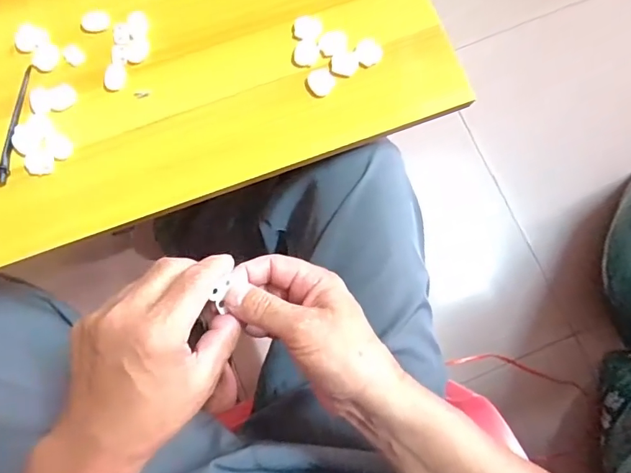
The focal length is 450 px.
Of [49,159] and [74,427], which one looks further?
[49,159]

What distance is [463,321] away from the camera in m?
1.07

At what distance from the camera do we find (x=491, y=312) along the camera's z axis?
3.293ft

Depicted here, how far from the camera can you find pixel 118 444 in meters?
0.24

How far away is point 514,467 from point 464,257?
0.79 m

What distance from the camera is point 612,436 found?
2.554ft

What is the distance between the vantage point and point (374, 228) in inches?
15.74

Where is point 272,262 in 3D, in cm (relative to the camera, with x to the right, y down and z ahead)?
(-3.2, 1.9, 32.8)

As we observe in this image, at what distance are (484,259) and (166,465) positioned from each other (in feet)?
2.60

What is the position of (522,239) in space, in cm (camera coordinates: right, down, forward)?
(40.1, 0.7, 92.2)

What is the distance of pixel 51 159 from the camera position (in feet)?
1.18

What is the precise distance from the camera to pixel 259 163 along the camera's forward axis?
1.261 feet

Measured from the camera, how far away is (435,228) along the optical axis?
108.9 cm

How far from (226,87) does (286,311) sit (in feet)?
0.68

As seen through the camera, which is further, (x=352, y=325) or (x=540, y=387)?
(x=540, y=387)

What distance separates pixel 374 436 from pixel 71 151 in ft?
1.05

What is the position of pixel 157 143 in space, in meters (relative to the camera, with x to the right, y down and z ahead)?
(-0.134, -0.079, 0.374)

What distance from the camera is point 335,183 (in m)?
0.40

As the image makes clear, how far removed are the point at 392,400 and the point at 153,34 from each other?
34.9cm

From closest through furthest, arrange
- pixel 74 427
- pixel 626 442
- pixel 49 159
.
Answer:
pixel 74 427
pixel 49 159
pixel 626 442

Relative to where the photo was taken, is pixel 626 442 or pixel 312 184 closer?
pixel 312 184

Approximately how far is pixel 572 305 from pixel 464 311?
8.82 inches

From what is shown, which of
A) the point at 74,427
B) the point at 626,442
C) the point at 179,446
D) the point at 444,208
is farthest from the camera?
the point at 444,208
